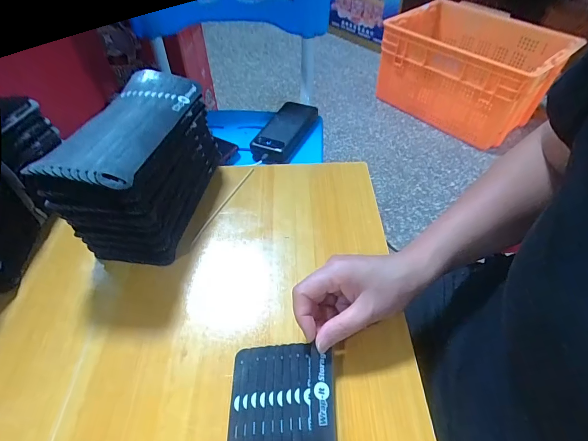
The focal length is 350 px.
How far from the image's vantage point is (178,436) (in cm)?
27.6

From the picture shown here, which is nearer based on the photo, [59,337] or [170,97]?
[59,337]

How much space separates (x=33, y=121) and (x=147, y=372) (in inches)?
14.37

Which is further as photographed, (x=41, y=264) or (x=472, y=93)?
(x=472, y=93)

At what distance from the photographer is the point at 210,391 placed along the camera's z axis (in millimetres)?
295

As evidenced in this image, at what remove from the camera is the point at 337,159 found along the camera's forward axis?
1440 mm

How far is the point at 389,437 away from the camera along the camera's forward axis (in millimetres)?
270

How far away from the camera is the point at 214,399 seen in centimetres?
29.0

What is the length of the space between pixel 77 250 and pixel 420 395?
0.390 m

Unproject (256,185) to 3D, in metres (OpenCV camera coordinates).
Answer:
(-0.052, -0.048, 0.472)

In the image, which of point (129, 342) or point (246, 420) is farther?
point (129, 342)

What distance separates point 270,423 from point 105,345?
6.75 inches

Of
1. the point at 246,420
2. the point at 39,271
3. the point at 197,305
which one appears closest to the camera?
the point at 246,420

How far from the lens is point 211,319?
338mm

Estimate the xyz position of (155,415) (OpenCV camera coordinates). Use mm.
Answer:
(-115, 162, 286)

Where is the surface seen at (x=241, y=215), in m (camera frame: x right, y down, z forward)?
(-0.066, -0.007, 0.439)

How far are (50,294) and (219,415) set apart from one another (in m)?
0.236

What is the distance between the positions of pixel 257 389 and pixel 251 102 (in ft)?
8.534

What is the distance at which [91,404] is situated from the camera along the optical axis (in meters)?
0.291

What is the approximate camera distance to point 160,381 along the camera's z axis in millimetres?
302

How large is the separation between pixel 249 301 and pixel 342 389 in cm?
12.1

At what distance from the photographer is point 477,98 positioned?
5.469 ft

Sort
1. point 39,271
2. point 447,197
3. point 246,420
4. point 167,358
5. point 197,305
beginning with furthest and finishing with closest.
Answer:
point 447,197 → point 39,271 → point 197,305 → point 167,358 → point 246,420
